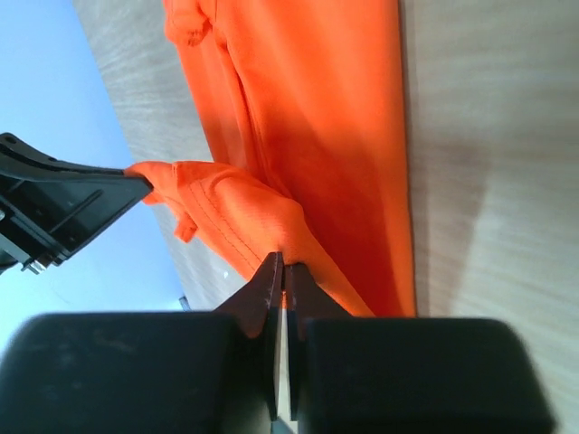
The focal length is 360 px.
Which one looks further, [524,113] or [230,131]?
[230,131]

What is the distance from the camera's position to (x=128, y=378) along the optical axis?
0.031 meters

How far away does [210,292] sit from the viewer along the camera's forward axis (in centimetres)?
59.5

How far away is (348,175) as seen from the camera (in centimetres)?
18.0

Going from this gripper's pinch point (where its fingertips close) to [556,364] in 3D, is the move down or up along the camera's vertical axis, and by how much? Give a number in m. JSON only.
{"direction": "down", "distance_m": 0.042}

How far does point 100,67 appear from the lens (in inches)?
23.38

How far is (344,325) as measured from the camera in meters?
0.034

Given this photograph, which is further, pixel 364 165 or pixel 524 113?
pixel 364 165

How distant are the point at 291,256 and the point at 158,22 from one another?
297 mm

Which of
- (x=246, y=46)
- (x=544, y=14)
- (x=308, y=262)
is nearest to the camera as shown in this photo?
(x=544, y=14)

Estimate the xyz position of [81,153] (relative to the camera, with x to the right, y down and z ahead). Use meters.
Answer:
(-0.406, -0.123, 0.682)

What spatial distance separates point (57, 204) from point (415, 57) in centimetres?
26.5

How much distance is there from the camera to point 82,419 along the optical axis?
0.029 meters

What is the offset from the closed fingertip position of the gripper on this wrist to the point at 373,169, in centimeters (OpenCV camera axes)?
(4.2, -4.0, 1.8)

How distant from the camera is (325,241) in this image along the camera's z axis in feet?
0.684

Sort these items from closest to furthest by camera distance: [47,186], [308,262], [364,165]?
[308,262] < [364,165] < [47,186]

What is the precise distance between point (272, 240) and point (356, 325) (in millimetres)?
117

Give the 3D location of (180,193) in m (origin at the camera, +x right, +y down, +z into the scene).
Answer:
(-0.068, -0.015, 0.219)

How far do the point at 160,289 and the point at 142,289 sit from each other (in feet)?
0.142

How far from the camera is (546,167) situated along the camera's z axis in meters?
0.117

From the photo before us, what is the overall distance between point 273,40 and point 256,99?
3.6 centimetres

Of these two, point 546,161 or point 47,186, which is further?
point 47,186

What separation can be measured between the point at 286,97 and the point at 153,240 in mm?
704

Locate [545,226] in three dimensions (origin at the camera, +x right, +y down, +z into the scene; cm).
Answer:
(9.0, 0.4, 12.5)

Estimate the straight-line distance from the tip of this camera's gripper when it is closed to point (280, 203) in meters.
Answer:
0.027

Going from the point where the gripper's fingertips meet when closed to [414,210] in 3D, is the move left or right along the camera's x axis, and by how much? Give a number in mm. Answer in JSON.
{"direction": "right", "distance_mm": 62}

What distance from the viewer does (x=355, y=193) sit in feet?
0.595
